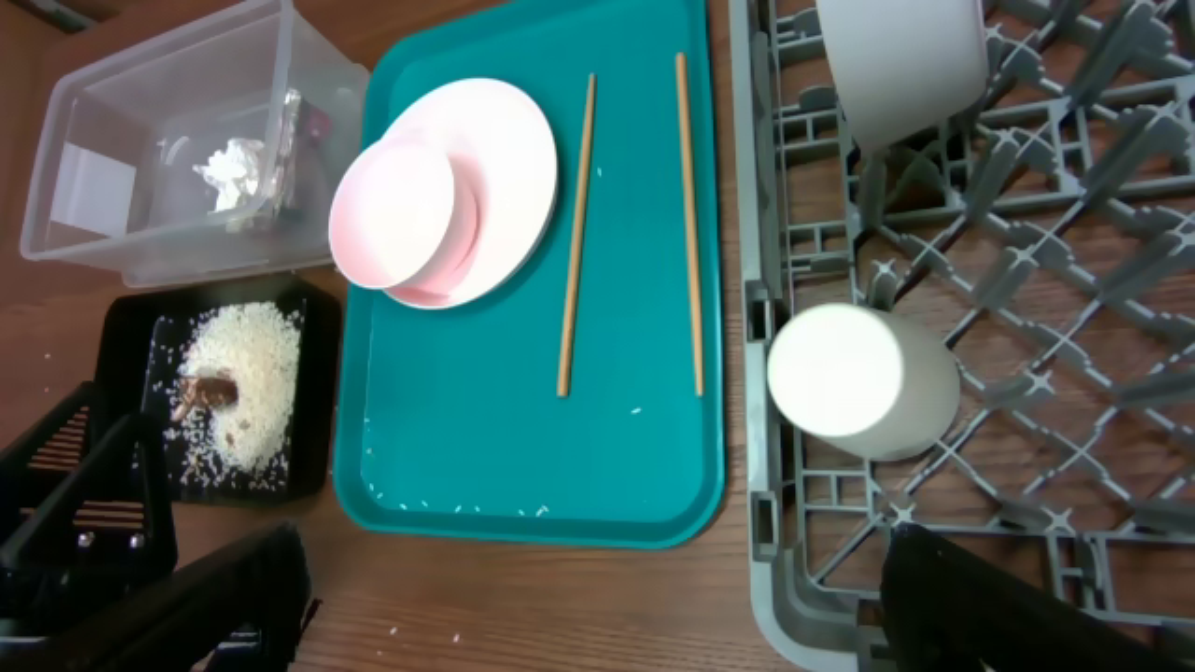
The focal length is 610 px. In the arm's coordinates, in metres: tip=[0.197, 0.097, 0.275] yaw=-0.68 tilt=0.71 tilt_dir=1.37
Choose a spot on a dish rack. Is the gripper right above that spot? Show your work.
Dish rack: pixel (770, 542)
Where the gripper would land: (752, 488)
Offset right in the picture ≈ 0.005 m
Offset up in the picture ≈ -0.024 m
Picture right, in the arm's axes = (cos(yaw), sin(yaw)) = (cos(-0.68), sin(-0.68)) = (0.778, -0.629)
Picture up, in the arm's axes = (-sin(yaw), cos(yaw)) = (0.629, 0.778)
Move = offset right × picture right + offset up × picture up = 0.005 × (0.778, -0.629) + (-0.024) × (0.629, 0.778) = (-0.011, -0.022) m
New position = tip + move = (0.197, 0.097) + (-0.011, -0.022) = (0.186, 0.075) m
Length of the move = √((-0.011)² + (-0.022)²) = 0.025 m
Lined up (within 0.02 m)? 0.025 ≥ 0.02, so no
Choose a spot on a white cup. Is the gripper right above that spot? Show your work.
White cup: pixel (863, 381)
Where the gripper would land: (752, 488)
Offset right in the picture ≈ 0.047 m
Offset up in the picture ≈ 0.043 m
Picture right, in the arm's axes = (cos(yaw), sin(yaw)) = (cos(-0.68), sin(-0.68)) = (0.778, -0.629)
Picture up, in the arm's axes = (-sin(yaw), cos(yaw)) = (0.629, 0.778)
Move = offset right × picture right + offset up × picture up = 0.047 × (0.778, -0.629) + 0.043 × (0.629, 0.778) = (0.064, 0.004) m
New position = tip + move = (0.197, 0.097) + (0.064, 0.004) = (0.261, 0.101) m
Length of the move = √(0.064² + 0.004²) = 0.064 m
Lined up (within 0.02 m)? 0.064 ≥ 0.02, so no
